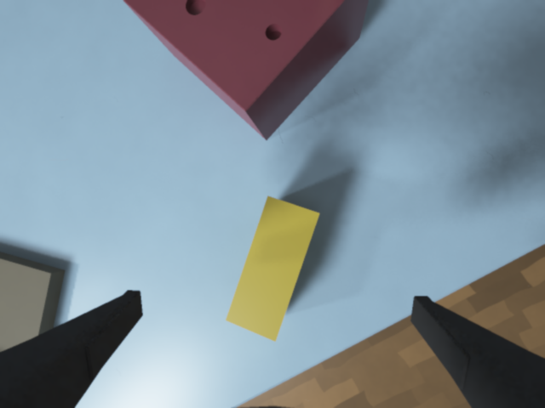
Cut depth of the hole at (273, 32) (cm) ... 0.5
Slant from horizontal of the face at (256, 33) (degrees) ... 0
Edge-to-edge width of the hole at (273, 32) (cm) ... 0.7
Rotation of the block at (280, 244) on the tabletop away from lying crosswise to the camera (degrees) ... 71
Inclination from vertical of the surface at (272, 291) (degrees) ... 90
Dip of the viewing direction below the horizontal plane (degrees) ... 81
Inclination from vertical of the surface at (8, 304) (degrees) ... 90
